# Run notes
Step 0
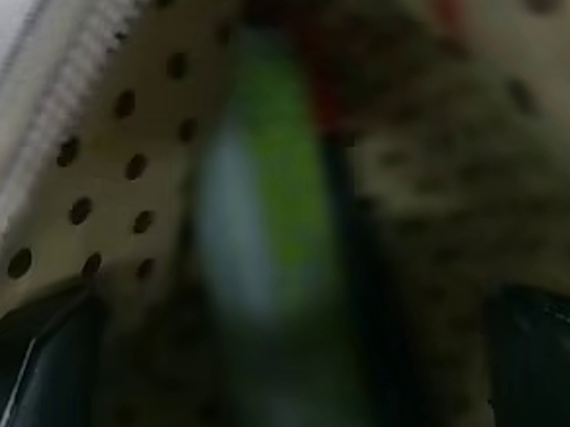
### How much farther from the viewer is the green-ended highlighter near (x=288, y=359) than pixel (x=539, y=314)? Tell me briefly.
Just about 27 millimetres.

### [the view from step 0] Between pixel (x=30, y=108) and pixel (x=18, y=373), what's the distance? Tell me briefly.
Roughly 26 millimetres in a straight line.

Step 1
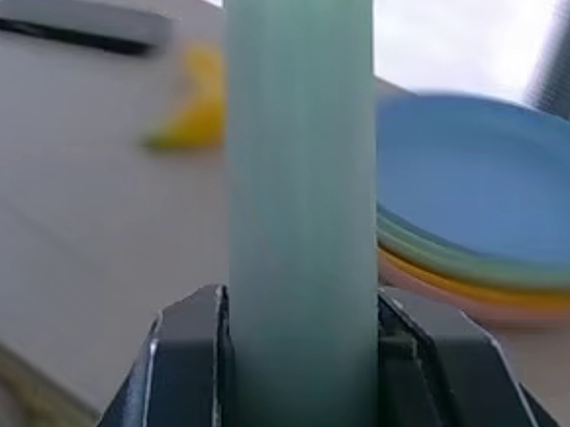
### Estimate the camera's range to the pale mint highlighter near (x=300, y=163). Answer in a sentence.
The camera is 78 millimetres from the pale mint highlighter near (x=300, y=163).

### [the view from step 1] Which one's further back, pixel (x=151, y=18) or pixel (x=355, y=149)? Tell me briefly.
Probably pixel (x=151, y=18).

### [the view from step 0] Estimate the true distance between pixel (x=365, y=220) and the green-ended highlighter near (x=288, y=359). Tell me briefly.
Roughly 25 millimetres.

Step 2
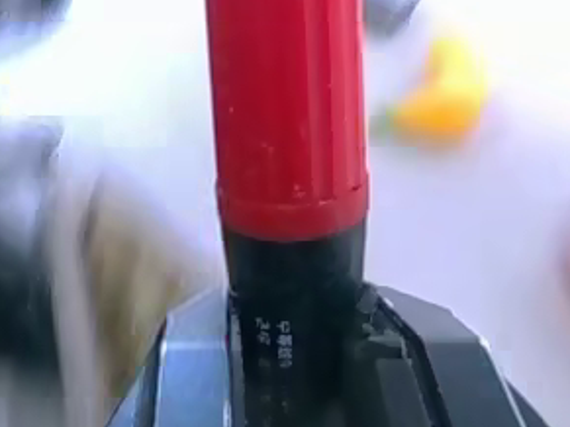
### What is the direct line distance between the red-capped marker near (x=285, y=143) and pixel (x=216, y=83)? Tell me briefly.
~11 millimetres

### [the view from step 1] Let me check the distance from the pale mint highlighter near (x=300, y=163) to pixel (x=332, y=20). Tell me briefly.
About 15 millimetres, straight-line.

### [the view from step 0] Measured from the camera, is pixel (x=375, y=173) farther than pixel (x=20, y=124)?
yes

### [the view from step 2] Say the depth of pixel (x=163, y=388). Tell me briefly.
Approximately 72 millimetres.

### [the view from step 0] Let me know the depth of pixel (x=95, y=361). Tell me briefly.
Approximately 92 millimetres.

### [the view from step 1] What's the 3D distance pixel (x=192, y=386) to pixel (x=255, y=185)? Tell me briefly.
roughly 22 millimetres

